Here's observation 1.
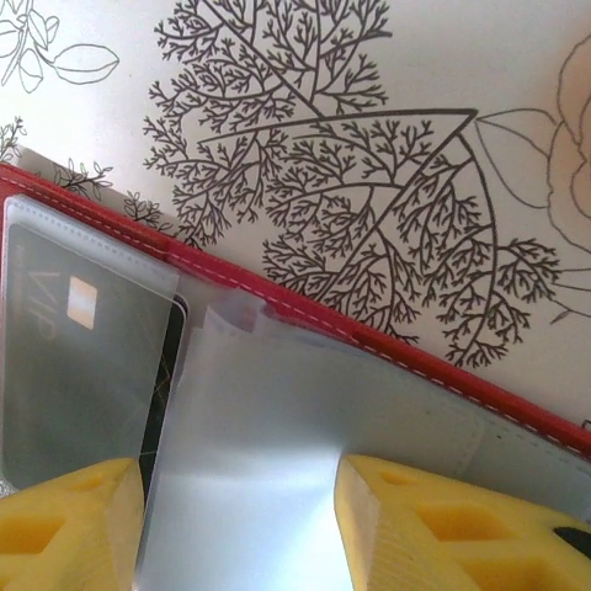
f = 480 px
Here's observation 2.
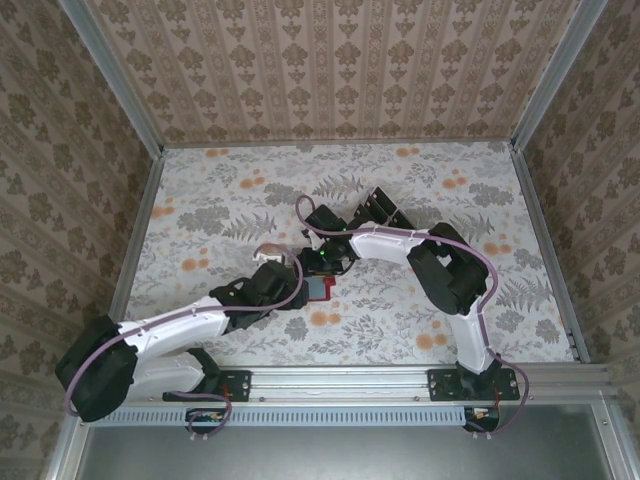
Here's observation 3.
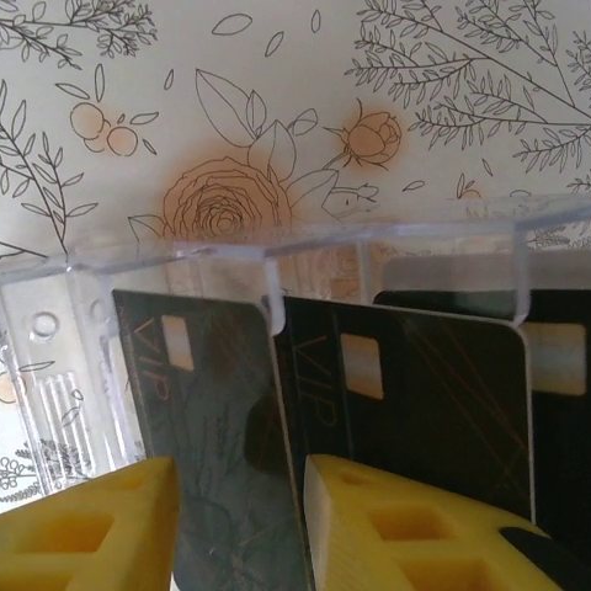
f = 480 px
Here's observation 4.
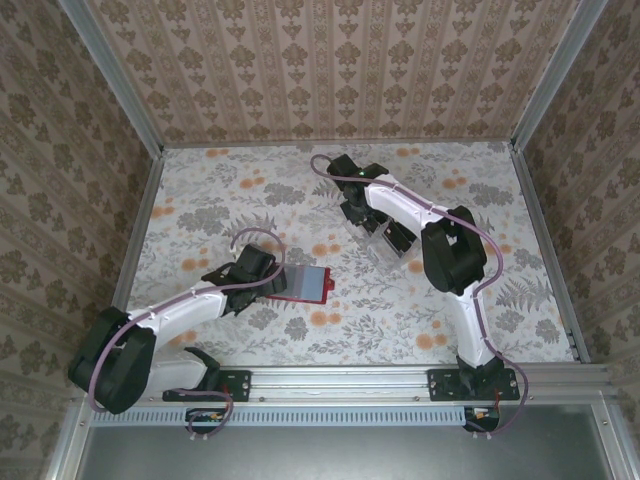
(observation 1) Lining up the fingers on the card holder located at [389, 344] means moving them 1.0 inches to the right and 1.1 inches up.
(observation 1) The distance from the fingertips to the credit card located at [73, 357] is 2.1 inches.
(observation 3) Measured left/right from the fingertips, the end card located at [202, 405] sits 0.3 inches to the left.
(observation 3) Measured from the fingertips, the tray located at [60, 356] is 2.8 inches away.
